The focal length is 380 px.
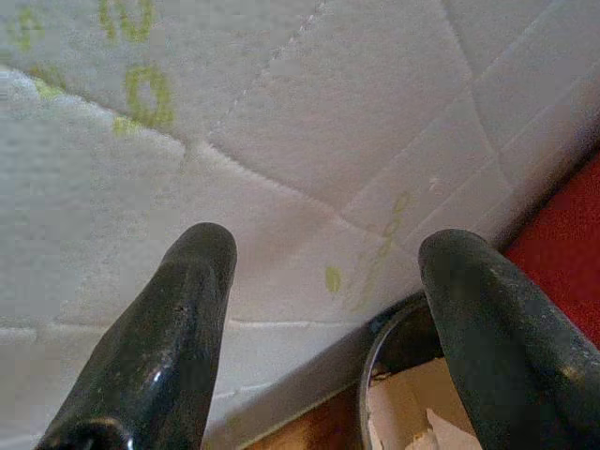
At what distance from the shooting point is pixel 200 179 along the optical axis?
0.15 meters

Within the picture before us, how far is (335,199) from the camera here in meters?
0.21

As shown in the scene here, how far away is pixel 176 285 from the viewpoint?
70 millimetres

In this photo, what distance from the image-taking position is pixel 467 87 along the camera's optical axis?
0.20 metres

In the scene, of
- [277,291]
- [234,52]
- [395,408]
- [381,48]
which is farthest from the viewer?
[395,408]

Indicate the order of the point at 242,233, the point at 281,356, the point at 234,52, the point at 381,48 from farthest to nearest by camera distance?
the point at 281,356, the point at 242,233, the point at 381,48, the point at 234,52

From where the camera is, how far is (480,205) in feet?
1.13

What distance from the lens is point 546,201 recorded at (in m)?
0.44

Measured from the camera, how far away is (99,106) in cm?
11.4

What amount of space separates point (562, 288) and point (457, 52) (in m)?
0.36

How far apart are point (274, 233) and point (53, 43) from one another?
0.440 feet

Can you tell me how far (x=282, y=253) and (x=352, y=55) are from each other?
0.12 meters

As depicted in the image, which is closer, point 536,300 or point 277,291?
point 536,300

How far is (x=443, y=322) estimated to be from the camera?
8.9 cm

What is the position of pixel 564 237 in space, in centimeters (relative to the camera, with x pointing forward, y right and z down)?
(40.7, 28.8, 1.1)

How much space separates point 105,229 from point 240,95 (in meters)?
0.07

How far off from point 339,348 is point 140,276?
339 mm

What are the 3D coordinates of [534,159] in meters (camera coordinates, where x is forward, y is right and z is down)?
(0.328, 0.206, -0.059)

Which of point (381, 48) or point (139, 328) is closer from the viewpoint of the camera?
point (139, 328)

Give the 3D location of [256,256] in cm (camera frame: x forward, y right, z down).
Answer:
(21.8, -2.5, 1.7)

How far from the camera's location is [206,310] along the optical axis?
0.239 ft

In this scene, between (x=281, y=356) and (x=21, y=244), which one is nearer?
(x=21, y=244)

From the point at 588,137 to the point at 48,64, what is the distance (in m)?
0.43
